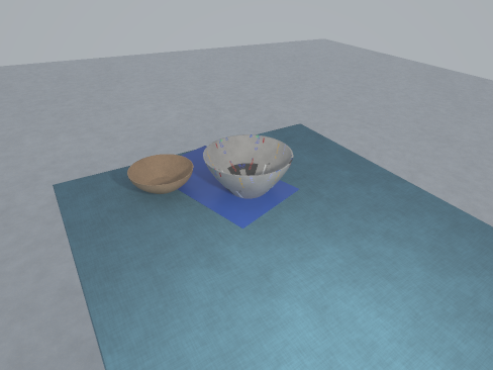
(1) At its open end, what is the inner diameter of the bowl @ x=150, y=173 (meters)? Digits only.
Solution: 0.147
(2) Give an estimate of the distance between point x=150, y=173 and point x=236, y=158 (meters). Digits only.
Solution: 0.222
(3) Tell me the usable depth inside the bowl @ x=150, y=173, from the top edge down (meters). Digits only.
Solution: 0.046
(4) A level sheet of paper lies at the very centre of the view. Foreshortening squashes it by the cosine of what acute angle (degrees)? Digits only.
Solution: 57
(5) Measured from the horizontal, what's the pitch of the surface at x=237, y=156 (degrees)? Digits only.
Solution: 58
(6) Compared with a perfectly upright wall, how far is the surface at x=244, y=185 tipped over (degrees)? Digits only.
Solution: 28
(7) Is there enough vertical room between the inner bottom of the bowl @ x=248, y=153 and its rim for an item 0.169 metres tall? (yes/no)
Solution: No.
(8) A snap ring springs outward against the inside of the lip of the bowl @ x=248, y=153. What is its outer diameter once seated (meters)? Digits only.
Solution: 0.205
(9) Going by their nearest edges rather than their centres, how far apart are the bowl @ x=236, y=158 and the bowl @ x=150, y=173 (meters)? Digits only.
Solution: 0.041
